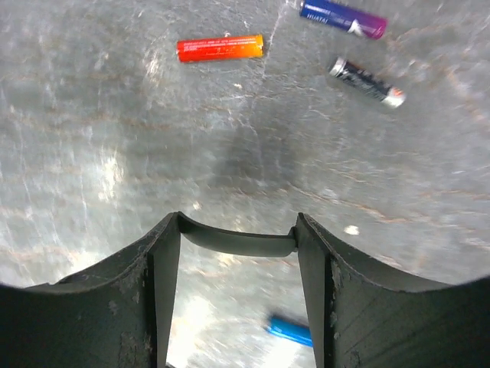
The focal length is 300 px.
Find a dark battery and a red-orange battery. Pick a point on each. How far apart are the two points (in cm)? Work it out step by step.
Dark battery: pixel (344, 70), depth ≈ 15.2 cm
Red-orange battery: pixel (242, 46), depth ≈ 14.7 cm
Offset across the image ≈ 5.3 cm
Depth offset = 15.2 − 14.7 = 0.5 cm
Distance = √(offset across the image² + depth offset²) = √(5.3² + 0.5²) = 5.3 cm
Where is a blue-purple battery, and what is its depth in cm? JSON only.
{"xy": [364, 24], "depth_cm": 14.5}
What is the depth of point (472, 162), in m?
0.18
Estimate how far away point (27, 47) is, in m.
0.15
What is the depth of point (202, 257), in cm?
19.1
